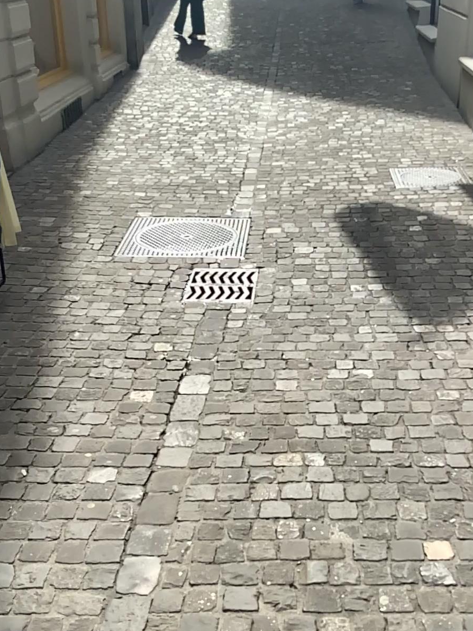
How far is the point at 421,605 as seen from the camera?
2201 millimetres

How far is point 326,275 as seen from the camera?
15.4 ft

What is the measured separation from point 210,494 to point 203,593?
50 cm

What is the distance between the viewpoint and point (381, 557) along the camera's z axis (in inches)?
94.6

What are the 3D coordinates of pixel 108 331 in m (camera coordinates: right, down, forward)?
(-0.61, 0.08, 4.06)

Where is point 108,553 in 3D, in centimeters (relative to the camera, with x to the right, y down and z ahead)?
(-38, 70, 248)

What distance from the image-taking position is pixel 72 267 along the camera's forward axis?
484 cm

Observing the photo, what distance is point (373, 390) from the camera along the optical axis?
339cm

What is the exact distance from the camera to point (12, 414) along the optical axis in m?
3.29

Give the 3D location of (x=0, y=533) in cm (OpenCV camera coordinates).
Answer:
(-71, 66, 258)

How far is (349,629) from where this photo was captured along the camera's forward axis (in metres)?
2.13

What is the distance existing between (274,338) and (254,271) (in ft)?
2.95

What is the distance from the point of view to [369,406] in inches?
129

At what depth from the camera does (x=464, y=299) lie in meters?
4.32
